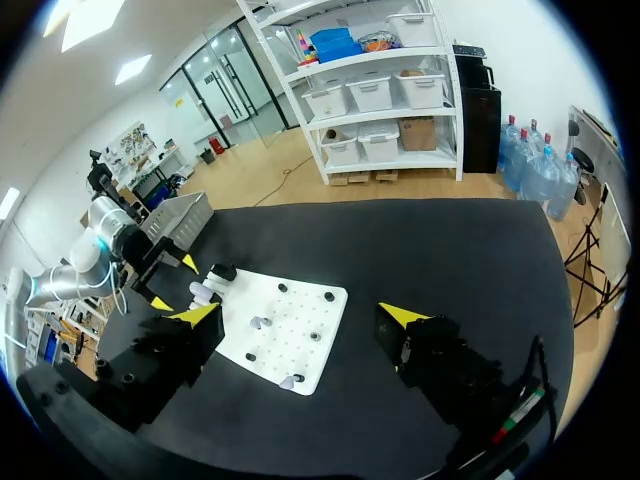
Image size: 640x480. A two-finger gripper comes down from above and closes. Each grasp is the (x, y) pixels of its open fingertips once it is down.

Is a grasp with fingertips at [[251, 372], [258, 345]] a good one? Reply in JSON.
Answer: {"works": true}

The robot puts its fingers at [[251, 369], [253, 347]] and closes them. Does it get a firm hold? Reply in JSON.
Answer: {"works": true}

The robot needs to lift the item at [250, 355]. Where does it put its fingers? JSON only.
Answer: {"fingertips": [[251, 368], [254, 348]]}

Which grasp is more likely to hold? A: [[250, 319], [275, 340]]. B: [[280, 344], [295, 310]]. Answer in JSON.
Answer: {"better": "A", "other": "misses"}

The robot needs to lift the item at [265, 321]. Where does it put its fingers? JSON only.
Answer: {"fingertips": [[263, 311], [263, 342]]}

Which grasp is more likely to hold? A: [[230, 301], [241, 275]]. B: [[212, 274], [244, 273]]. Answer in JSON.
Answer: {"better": "B", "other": "slips"}

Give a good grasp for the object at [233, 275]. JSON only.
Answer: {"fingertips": [[221, 288], [232, 262]]}

